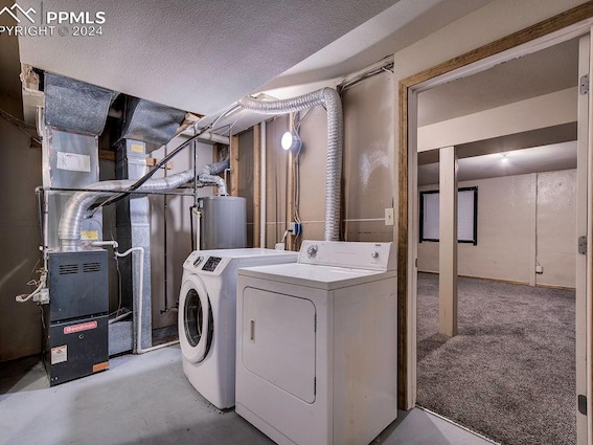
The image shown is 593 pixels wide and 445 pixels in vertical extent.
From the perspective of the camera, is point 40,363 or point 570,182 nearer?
point 40,363

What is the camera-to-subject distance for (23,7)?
1.33 metres

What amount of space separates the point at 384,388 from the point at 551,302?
443cm

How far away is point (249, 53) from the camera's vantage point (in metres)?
1.69

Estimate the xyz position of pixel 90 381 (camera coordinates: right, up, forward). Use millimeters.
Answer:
(-1560, -1209, 2344)

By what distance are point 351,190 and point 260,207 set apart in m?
1.23

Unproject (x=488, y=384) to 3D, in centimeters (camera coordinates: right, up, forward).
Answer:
(144, -121, 216)

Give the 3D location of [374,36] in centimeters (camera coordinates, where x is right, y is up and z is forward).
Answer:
(49, 116, 184)

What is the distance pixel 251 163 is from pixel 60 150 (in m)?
1.70

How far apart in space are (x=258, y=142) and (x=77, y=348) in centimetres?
239

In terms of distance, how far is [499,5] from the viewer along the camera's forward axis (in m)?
1.52

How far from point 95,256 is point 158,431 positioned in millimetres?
1420

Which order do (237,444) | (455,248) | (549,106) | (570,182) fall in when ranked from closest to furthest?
(237,444)
(549,106)
(455,248)
(570,182)

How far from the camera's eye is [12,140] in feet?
9.45

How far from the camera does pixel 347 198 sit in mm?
2384

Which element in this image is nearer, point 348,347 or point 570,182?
point 348,347

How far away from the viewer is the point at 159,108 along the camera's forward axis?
8.25ft

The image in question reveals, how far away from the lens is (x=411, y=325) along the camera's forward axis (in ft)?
6.42

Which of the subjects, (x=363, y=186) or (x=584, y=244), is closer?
(x=584, y=244)

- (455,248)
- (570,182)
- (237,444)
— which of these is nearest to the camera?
(237,444)

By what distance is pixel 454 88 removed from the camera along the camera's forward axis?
8.00ft

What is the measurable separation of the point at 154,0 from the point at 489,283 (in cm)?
697

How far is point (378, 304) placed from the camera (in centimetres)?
168
